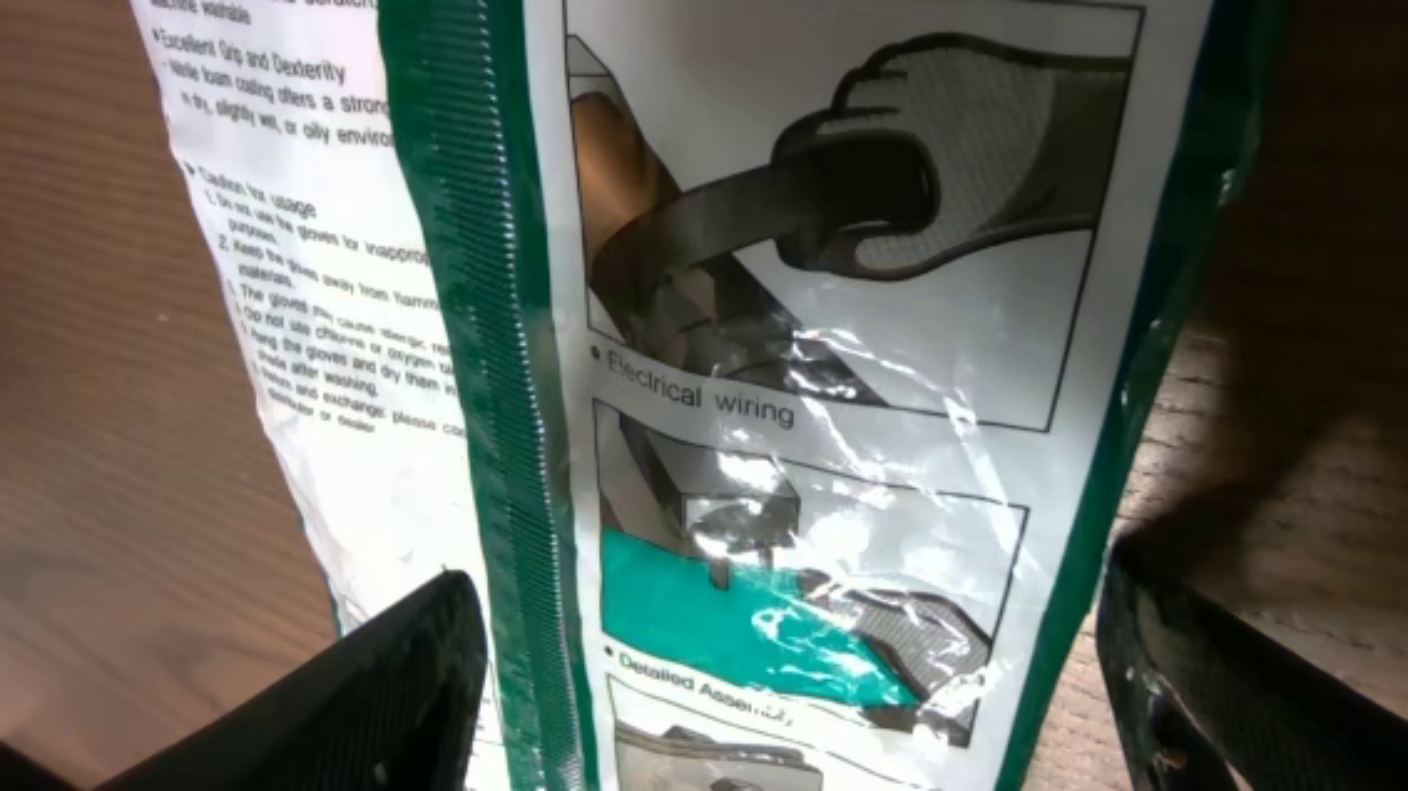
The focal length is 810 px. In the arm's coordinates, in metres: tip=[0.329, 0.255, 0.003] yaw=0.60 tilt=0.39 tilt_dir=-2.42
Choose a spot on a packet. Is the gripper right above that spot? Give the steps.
Packet: pixel (715, 190)
Spot straight below the gripper: (790, 615)
Gap right in the image: about -0.008 m
Gap up in the image: about 0.052 m
Image right, in the arm's axes = (cos(yaw), sin(yaw)) = (cos(0.60), sin(0.60)) = (0.825, 0.565)
Image up, in the arm's axes = (-sin(yaw), cos(yaw)) = (-0.565, 0.825)
Move = gap right * image right + gap up * image up = -0.008 * (0.825, 0.565) + 0.052 * (-0.565, 0.825) = (-0.036, 0.038) m
Goal = tip + move = (0.329, 0.255) + (-0.036, 0.038) = (0.293, 0.293) m
Distance to move = sqrt((-0.036)^2 + 0.038^2) = 0.052 m
Lined up (within 0.02 m)? 0.052 >= 0.02, so no
